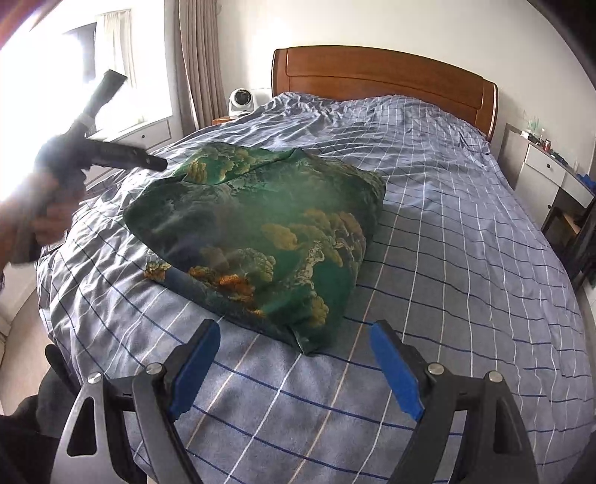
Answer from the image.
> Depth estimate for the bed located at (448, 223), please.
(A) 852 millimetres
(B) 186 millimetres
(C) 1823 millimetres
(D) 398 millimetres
(D)
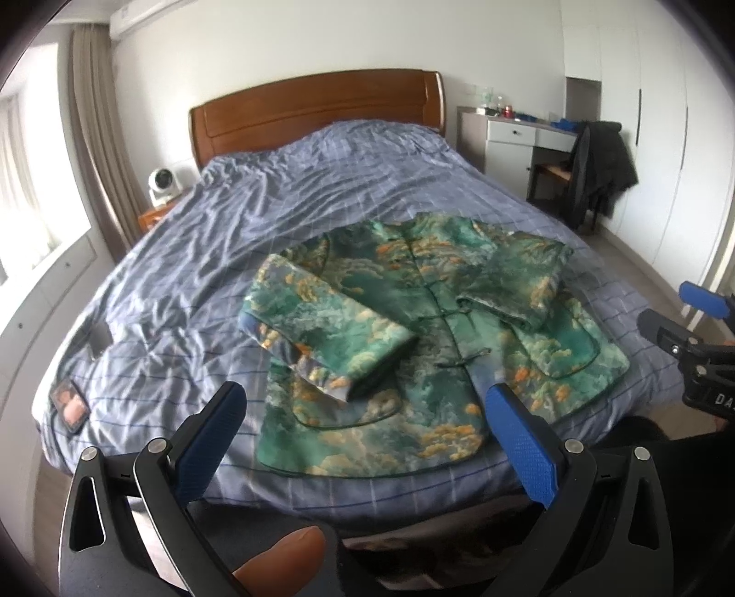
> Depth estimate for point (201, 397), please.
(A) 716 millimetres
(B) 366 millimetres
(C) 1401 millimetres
(B)
